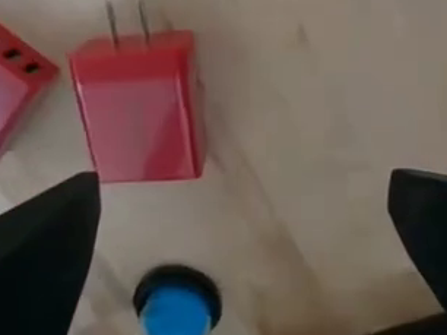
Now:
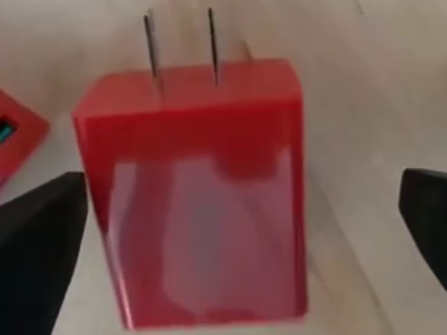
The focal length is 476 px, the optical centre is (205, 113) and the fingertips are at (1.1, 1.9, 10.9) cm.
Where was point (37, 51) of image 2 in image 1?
[50, 24]
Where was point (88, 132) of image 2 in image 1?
[77, 69]
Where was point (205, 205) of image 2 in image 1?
[139, 109]
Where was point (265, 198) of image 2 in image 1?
[170, 104]
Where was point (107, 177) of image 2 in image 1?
[86, 93]
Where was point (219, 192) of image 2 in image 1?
[146, 101]
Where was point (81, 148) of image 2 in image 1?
[73, 77]
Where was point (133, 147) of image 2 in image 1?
[98, 74]
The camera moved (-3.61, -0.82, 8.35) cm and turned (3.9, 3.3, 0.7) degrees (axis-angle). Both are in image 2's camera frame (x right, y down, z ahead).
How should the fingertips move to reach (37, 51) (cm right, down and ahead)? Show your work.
Same point in image 1: (50, 24)
Lens distortion: small
Without the rotation = (50, 24) rotated by (-3.9, -3.3, -0.7) degrees = (20, 58)
Disparity in x = 20 - 37 = -17 px
Pixels from centre = 20 - 205 = -185 px
Depth = (focal length * move right - pixels from centre * move ahead) / disparity = (476 * (-3.61) - (-185) * 8.35) / (-17) = (-1718.36 - (-1544.75)) / (-17) = -173.61 / (-17) = 10.2 cm
Right of the camera = (x - centre x) * depth / focal length = (37 - 205) * 10.2 / 476 = -3.6 cm
Down from the camera = (y - centre y) * depth / focal length = (51 - 113) * 10.2 / 476 = -1.3 cm
Offset = (right, down, depth) - fingertips = (-3.6, -1.3, 10.2) - (1.1, 1.9, 10.9) = (-4.7, -3.2, -0.7) cm
Would closing now pinch that exact spot? no
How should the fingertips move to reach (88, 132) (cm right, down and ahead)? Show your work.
Same point in image 1: (77, 69)
Lens distortion: small
Without the rotation = (77, 69) rotated by (-3.9, -3.3, -0.7) degrees = (47, 103)
Disparity in x = 47 - 88 = -41 px
Pixels from centre = 47 - 205 = -158 px
Depth = (focal length * move right - pixels from centre * move ahead) / disparity = (476 * (-3.61) - (-158) * 8.35) / (-41) = (-1718.36 - (-1319.3)) / (-41) = -399.06 / (-41) = 9.7 cm
Right of the camera = (x - centre x) * depth / focal length = (88 - 205) * 9.7 / 476 = -2.4 cm
Down from the camera = (y - centre y) * depth / focal length = (132 - 113) * 9.7 / 476 = 0.4 cm
Offset = (right, down, depth) - fingertips = (-2.4, 0.4, 9.7) - (1.1, 1.9, 10.9) = (-3.5, -1.5, -1.2) cm
Would closing now pinch that exact spot? maybe
